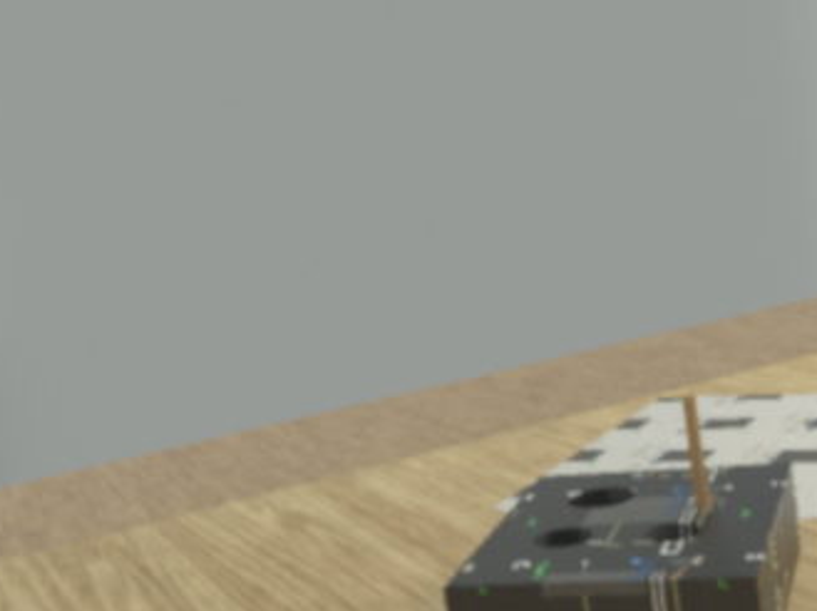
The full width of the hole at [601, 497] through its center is 26mm.
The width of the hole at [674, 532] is 20mm.
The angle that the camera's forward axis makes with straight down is 82 degrees.
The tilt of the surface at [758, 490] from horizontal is 0 degrees.
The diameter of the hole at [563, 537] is 21mm.
